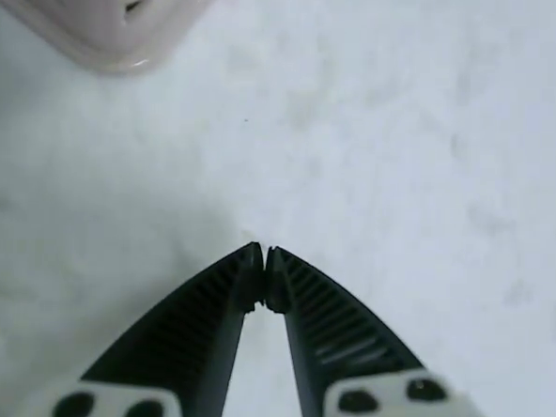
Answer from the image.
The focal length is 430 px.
Operator: Estimate how far from the lens the point at x=21, y=258 is. Answer in a sentence.
Robot: The point at x=21, y=258 sits about 14.7 centimeters away.
Operator: From where this photo was taken, how far away is the point at x=159, y=71? Tell me briefly.
Robot: Approximately 16.2 centimeters.
Operator: Tell me the distance between the camera and the point at x=298, y=22. Tell me briefly.
Robot: Approximately 17.9 centimeters.
Operator: So how far away from us is the point at x=232, y=155 in this picture? Tell me briefly.
Robot: 16.9 centimeters or so.
Operator: Which of the two, the point at x=109, y=379 or the point at x=268, y=40, is further from the camera? Answer in a sentence.
Robot: The point at x=268, y=40 sits farther back.
Operator: Tell me if the point at x=146, y=400 is beyond 6 centimeters from the camera. Answer yes or no.
Robot: yes
